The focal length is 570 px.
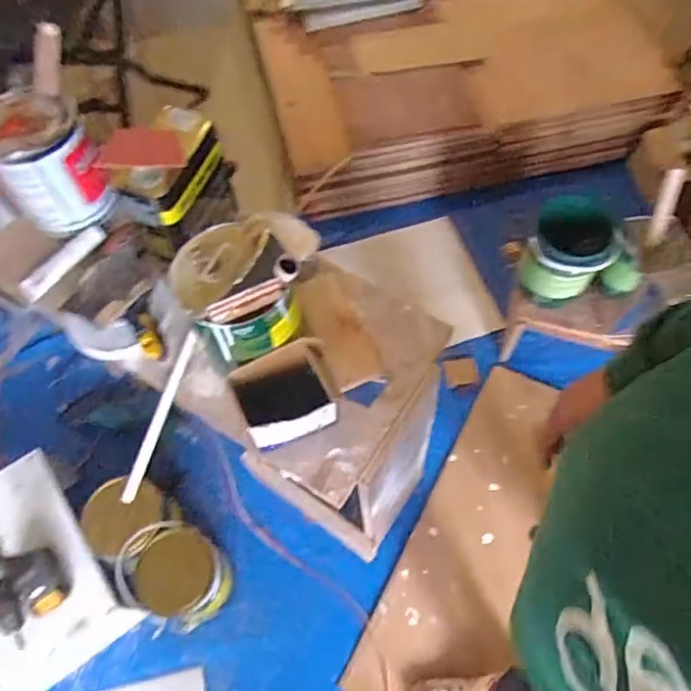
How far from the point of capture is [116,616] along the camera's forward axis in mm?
1120

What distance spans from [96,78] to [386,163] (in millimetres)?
896

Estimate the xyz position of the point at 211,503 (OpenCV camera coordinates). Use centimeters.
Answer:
(-32.2, 37.9, 136.7)

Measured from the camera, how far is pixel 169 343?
0.900 meters

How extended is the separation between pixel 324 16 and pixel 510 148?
84.3 centimetres

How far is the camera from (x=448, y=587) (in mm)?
1267

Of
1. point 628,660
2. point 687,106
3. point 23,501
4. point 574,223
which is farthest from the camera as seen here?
point 687,106

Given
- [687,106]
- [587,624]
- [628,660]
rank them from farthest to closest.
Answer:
[687,106], [587,624], [628,660]

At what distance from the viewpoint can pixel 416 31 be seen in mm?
2052

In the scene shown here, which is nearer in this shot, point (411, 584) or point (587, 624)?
point (587, 624)

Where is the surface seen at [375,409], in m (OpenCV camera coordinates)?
(0.047, 0.098, 0.874)

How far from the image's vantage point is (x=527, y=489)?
1350 mm

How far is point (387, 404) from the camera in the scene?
885 mm

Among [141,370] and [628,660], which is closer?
[628,660]

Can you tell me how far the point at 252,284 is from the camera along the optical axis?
0.676m

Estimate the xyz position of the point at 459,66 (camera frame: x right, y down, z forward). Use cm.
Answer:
(36.9, -90.6, 183.4)

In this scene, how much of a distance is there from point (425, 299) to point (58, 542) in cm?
108.6

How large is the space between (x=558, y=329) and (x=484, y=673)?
0.793 meters

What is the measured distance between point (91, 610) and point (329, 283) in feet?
2.580

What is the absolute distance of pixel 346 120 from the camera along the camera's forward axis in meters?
1.929

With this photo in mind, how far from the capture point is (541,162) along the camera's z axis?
71.72 inches

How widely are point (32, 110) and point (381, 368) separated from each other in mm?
711
